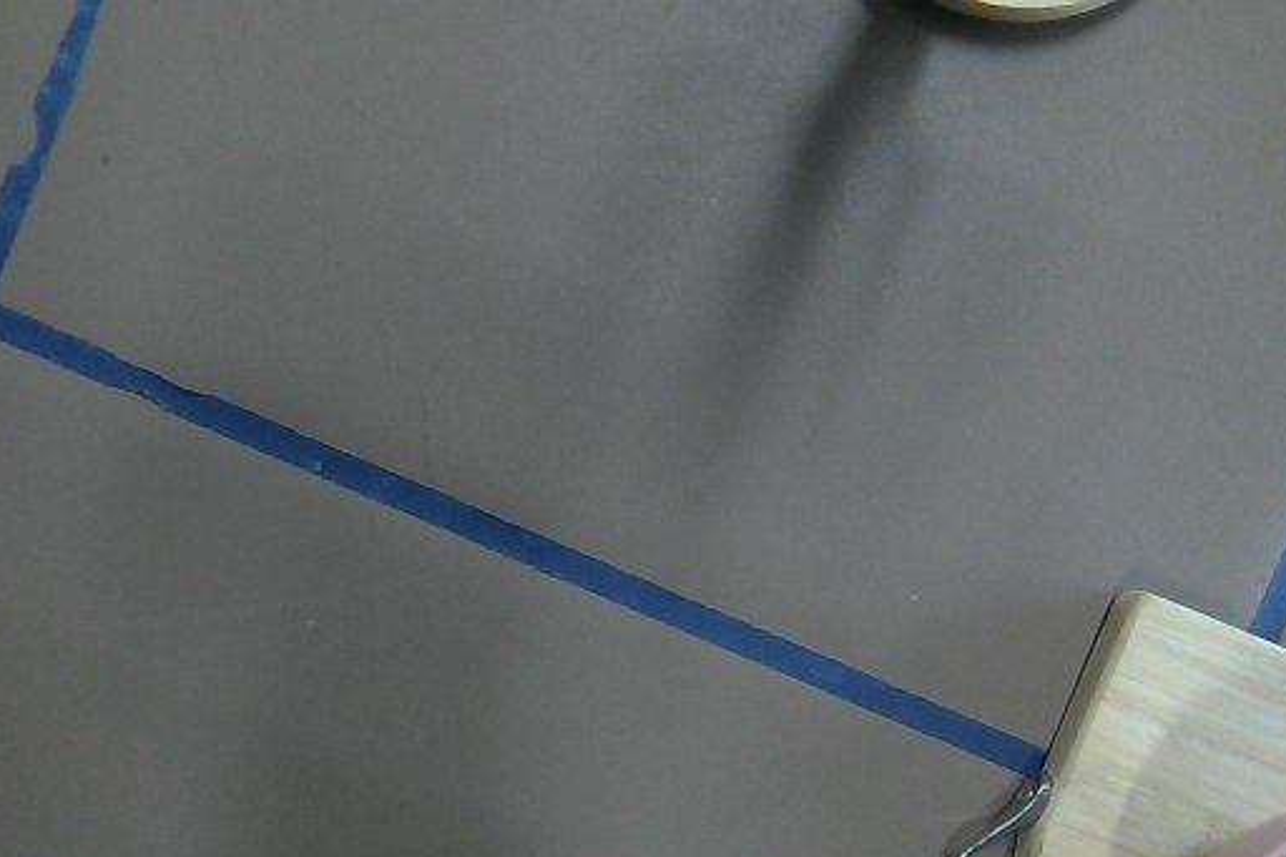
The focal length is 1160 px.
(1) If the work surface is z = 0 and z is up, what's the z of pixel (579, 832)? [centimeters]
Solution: Around 0.0 centimeters
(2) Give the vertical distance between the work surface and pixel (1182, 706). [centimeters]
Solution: Around 1.5 centimeters
